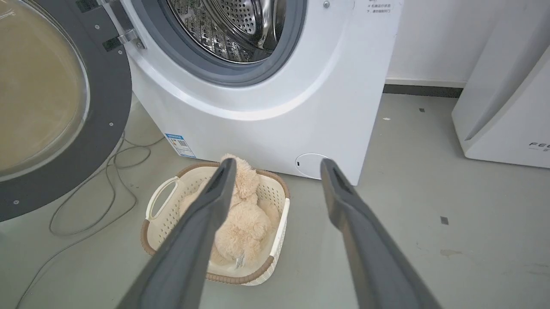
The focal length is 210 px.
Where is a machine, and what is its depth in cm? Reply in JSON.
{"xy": [266, 107], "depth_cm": 48.6}
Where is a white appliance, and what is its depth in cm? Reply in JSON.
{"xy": [502, 86], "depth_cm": 47.0}
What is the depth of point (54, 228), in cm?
67.3
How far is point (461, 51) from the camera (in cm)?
68.6
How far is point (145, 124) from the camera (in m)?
1.018
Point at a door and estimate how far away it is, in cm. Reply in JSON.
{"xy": [116, 86], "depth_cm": 45.3}
